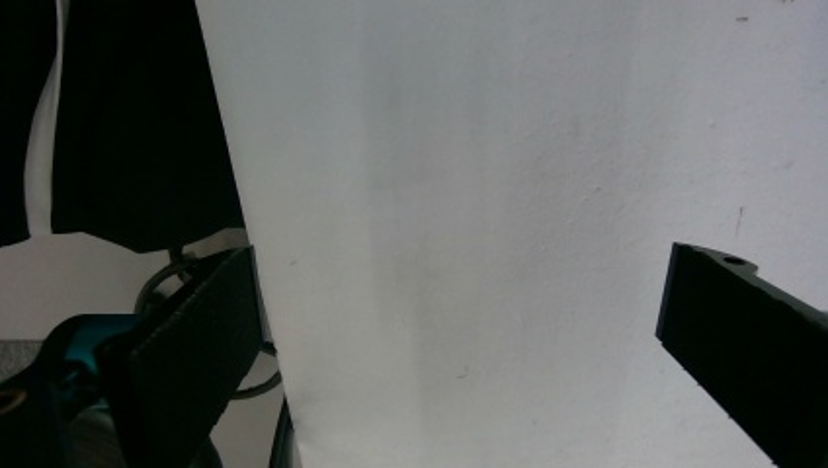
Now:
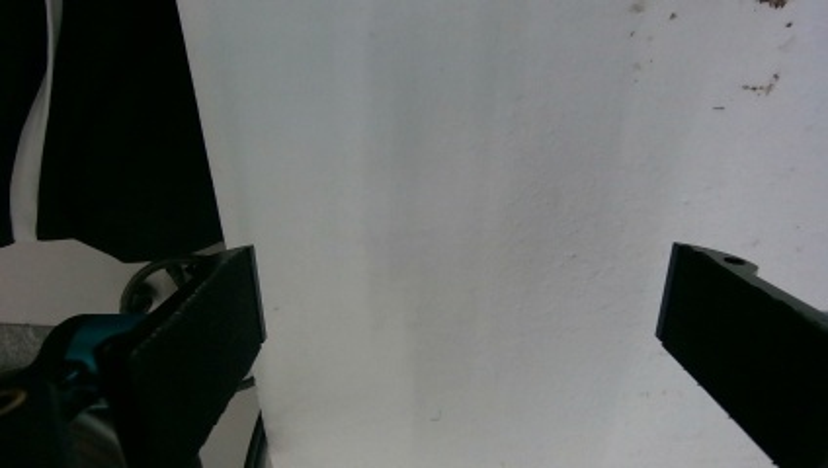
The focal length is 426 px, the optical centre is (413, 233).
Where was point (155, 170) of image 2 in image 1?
[168, 156]
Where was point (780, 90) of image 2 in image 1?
out of view
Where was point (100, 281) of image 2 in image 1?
[114, 295]
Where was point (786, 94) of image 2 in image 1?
out of view
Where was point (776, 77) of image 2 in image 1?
out of view
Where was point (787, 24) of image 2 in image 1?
out of view
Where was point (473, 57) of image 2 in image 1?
out of view
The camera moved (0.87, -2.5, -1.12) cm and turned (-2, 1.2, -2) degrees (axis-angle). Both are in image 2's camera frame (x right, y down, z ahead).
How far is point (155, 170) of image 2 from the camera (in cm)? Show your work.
Match in image 1: (168, 156)
Lens distortion: small
Without the rotation = (168, 156) rotated by (2, -1.2, 2) degrees = (157, 131)
Disparity in y = 131 - 170 = -39 px
Pixels from centre = 131 - 233 = -102 px
Depth = (focal length × move down - pixels from centre × move ahead) / disparity = (426 × (-2.5) - (-102) × (-1.12)) / (-39) = (-1065 - 114.24) / (-39) = -1179.24 / (-39) = 30.2 cm
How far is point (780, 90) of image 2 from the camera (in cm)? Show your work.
Match in image 1: out of view, so can't triangulate
Estimated depth ≈ 17.8 cm
